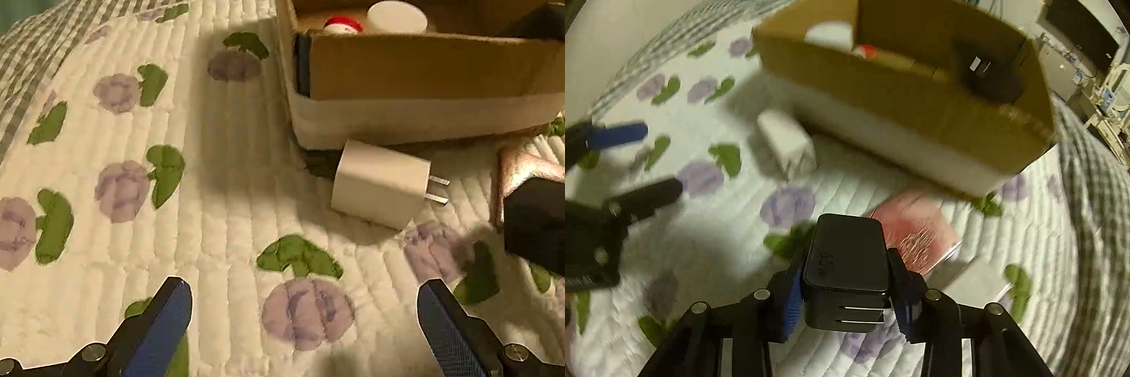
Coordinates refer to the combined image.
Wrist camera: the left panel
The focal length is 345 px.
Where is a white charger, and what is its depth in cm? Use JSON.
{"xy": [380, 188], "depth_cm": 18.2}
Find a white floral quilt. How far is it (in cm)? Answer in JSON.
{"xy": [215, 233], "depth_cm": 19.2}
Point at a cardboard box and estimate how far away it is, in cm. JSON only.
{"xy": [433, 77], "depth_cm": 16.5}
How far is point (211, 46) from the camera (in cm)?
28.9
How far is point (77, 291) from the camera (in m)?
0.156
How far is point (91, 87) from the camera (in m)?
0.241
